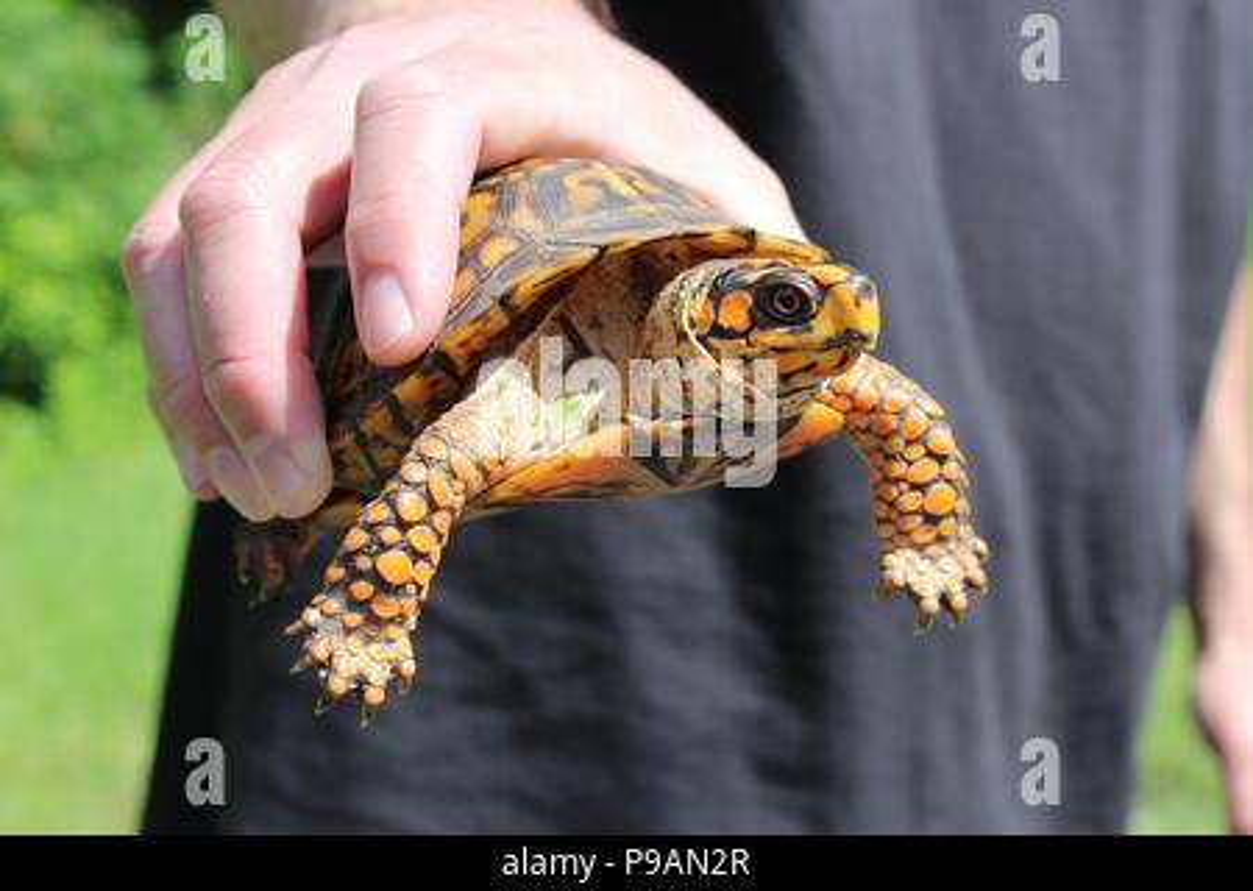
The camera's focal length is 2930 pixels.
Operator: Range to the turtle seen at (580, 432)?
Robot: Close to 0.553 metres.
